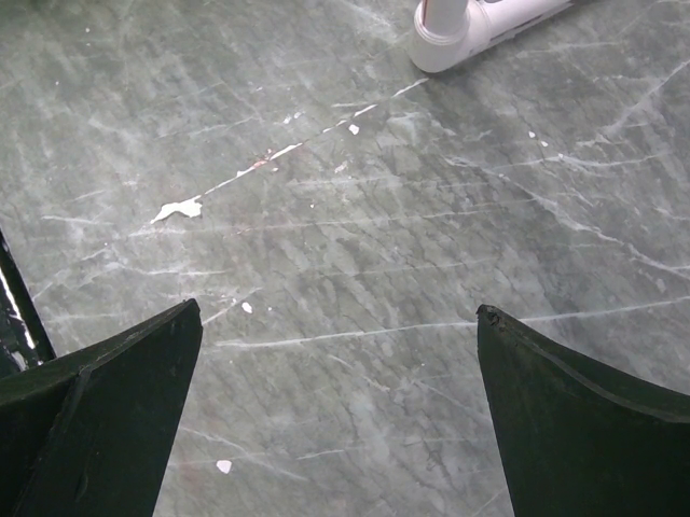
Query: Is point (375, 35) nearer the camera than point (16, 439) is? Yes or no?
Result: no
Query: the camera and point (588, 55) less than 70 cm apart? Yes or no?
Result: yes
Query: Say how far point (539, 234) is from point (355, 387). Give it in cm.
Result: Around 16.1 cm, point to point.
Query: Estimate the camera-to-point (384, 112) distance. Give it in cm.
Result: I'd estimate 32.4 cm.
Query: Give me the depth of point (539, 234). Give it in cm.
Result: Depth: 31.2 cm.
